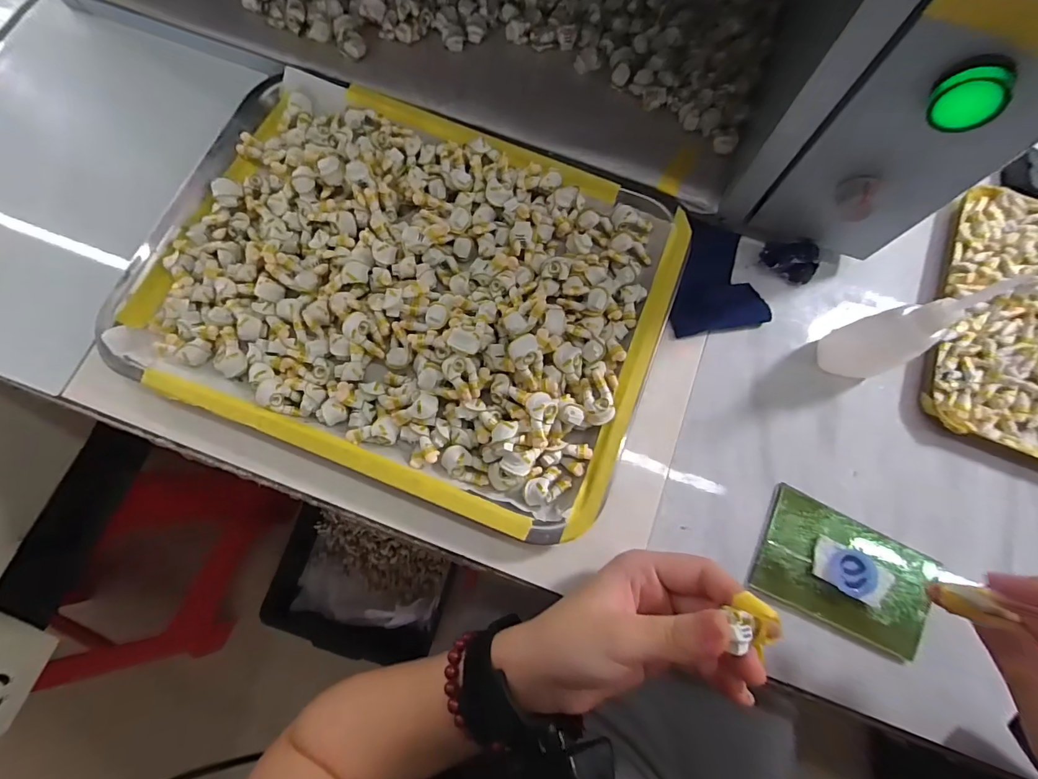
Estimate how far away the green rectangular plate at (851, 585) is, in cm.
27.5
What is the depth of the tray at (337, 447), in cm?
29.9
